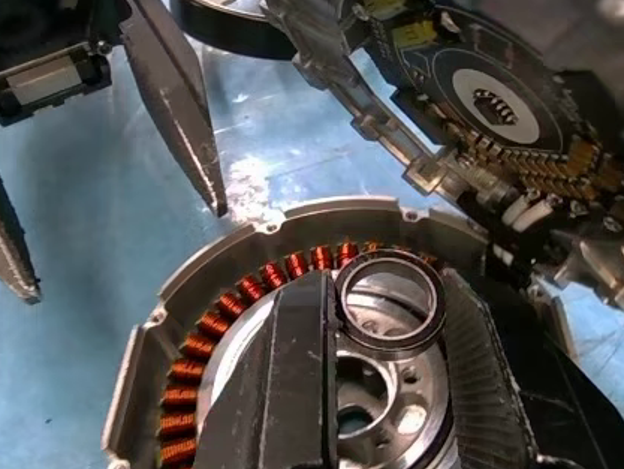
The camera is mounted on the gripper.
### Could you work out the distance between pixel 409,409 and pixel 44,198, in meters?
~0.153 m

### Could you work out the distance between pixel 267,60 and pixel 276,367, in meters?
~0.198 m

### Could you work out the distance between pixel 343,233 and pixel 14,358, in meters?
~0.098 m

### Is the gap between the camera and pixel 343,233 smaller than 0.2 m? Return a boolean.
true

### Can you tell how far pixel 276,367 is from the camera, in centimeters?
~7.0 cm

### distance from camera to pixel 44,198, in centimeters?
~20.6 cm

